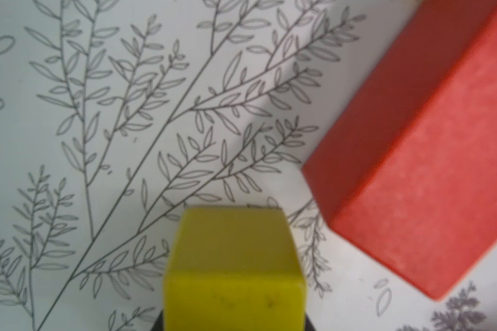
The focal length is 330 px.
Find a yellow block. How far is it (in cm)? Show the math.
Position in the image: (232, 280)
Edges: (164, 317), (304, 317)
Span in pixels = 304 - 164 = 140 px
Real span ≈ 3.0 cm
Depth = focal length * real span / span in pixels = 330 * 3.0 / 140 = 7.1 cm
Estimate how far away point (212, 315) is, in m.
0.069
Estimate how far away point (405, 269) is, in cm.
6.4
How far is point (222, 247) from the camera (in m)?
0.076
